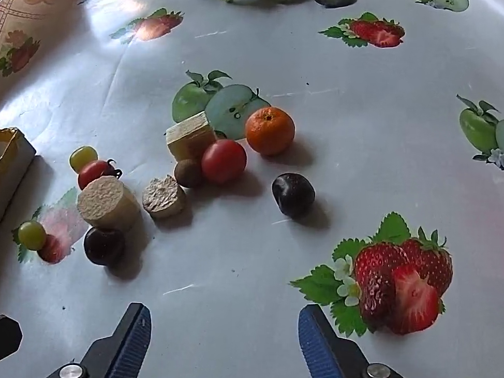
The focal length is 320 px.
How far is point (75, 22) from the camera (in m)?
0.38
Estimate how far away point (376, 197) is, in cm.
19.0
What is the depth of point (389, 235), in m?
0.17
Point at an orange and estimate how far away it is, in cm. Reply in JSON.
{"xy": [268, 129], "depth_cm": 21.1}
